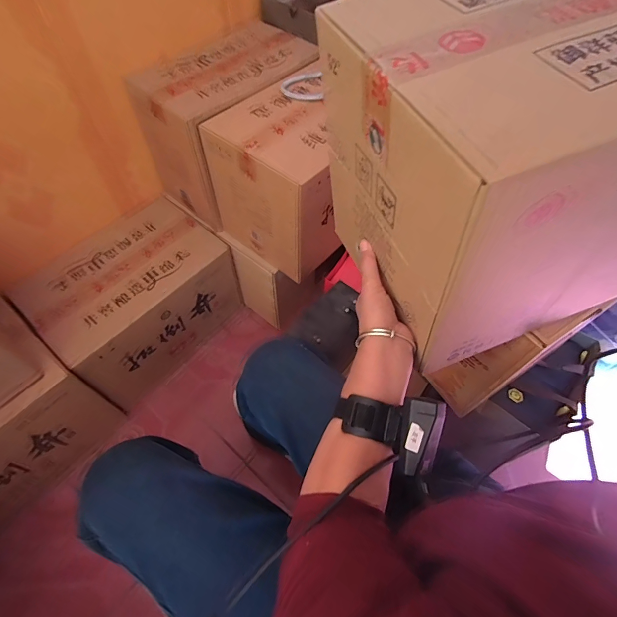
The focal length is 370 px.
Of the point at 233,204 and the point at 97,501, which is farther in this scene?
the point at 233,204

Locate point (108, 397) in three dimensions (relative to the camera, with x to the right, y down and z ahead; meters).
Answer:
(-0.479, 0.213, 0.884)

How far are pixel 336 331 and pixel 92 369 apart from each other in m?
0.533

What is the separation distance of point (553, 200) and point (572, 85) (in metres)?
0.068

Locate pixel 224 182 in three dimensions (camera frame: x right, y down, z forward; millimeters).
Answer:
(-184, -275, 807)

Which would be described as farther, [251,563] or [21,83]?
[21,83]

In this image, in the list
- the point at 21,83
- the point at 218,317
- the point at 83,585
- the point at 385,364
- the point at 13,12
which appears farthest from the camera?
the point at 218,317

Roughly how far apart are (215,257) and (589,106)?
771 millimetres

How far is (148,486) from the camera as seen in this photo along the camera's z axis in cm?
44.7

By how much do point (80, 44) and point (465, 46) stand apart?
79.9cm

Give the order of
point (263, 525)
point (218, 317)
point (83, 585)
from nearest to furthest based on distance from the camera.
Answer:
point (263, 525) < point (83, 585) < point (218, 317)

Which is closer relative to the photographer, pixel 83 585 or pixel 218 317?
pixel 83 585

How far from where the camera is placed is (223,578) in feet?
1.333

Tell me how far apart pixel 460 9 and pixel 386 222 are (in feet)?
0.552

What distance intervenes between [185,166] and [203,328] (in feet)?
1.448

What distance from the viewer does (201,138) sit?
0.747 m

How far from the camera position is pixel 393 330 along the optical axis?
1.237ft

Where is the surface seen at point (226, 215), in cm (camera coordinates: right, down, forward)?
(-19.7, -22.4, 89.3)

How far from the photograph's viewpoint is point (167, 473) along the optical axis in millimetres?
462

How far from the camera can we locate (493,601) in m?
0.151

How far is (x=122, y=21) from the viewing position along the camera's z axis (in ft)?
2.437

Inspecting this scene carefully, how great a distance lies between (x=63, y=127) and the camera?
786 mm

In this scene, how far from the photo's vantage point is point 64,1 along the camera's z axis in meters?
0.667
